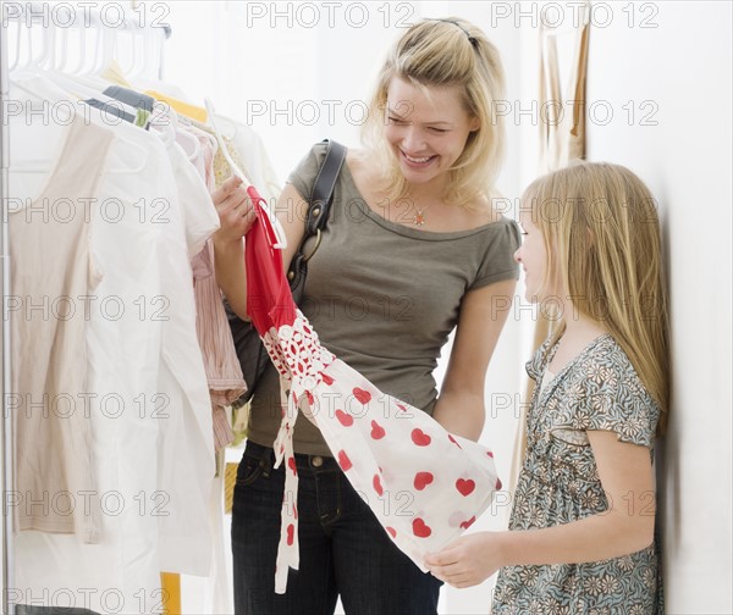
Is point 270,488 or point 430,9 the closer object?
point 270,488

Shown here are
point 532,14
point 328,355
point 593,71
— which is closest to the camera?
point 328,355

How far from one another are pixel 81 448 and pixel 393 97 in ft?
2.19

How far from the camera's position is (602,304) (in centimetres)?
118

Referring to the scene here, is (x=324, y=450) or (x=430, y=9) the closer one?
(x=324, y=450)

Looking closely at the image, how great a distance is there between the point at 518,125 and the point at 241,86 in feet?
2.48

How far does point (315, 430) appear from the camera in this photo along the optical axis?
135cm

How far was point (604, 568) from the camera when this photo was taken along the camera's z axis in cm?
115

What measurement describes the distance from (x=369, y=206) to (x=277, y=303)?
219mm

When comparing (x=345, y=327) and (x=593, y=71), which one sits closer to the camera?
(x=345, y=327)

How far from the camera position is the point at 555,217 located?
121 cm

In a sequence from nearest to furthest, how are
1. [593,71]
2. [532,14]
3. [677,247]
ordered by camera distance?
[677,247], [593,71], [532,14]

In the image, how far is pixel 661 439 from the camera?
1203mm

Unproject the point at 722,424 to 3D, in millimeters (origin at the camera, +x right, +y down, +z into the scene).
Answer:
(348, 114, 892)

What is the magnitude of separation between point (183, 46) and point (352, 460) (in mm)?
1485

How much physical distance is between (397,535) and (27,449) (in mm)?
522

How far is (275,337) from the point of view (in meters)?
1.32

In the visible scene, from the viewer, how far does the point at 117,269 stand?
1247 millimetres

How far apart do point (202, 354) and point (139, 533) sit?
0.27m

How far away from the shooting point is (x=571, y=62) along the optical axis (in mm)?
1845

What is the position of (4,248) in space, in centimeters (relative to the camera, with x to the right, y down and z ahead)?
(-48, -8, 121)

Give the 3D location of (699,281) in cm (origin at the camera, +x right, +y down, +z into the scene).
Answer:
(36, -3, 98)

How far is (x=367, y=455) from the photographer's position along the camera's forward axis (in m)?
1.25
